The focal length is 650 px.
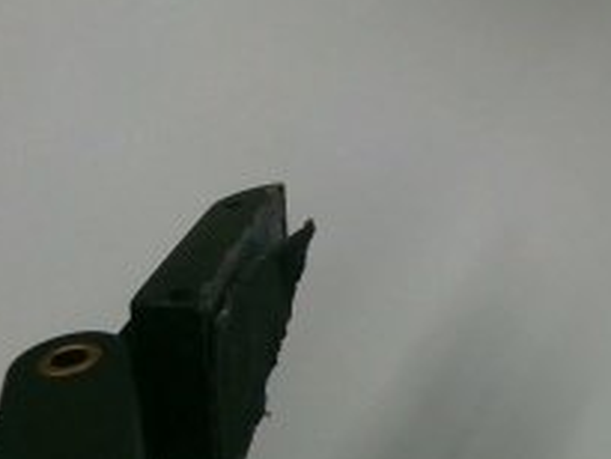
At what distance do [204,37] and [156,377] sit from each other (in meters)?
0.21

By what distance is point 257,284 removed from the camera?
86mm

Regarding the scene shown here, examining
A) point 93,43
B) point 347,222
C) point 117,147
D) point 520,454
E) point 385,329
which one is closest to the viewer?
point 520,454

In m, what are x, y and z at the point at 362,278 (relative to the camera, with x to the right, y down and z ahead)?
(0.018, 0.015, 0.200)

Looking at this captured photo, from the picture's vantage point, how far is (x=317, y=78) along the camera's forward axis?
25.1cm

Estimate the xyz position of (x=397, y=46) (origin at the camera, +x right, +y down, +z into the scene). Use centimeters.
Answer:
(3.8, -7.5, 26.0)

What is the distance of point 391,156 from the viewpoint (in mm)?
227

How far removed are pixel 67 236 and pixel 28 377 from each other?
0.15m

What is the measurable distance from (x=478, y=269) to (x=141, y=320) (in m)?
0.14

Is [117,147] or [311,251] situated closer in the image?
[311,251]

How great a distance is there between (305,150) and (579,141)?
0.10 metres

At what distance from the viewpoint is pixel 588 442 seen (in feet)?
0.55

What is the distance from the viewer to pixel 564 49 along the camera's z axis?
0.841 ft

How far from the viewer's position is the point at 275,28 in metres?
0.27

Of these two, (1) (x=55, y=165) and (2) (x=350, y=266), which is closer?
(2) (x=350, y=266)

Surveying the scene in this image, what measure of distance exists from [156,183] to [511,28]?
0.16 meters

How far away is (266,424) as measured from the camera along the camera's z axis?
0.18 metres

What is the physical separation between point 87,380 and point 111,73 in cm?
20.6

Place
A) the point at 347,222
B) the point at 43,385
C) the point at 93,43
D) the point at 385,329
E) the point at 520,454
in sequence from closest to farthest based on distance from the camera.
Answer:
the point at 43,385, the point at 520,454, the point at 385,329, the point at 347,222, the point at 93,43

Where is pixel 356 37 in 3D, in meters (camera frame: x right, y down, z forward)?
(0.021, -0.080, 0.264)

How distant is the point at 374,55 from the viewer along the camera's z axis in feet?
0.84

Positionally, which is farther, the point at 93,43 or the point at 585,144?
the point at 93,43

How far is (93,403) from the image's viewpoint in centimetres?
6.7
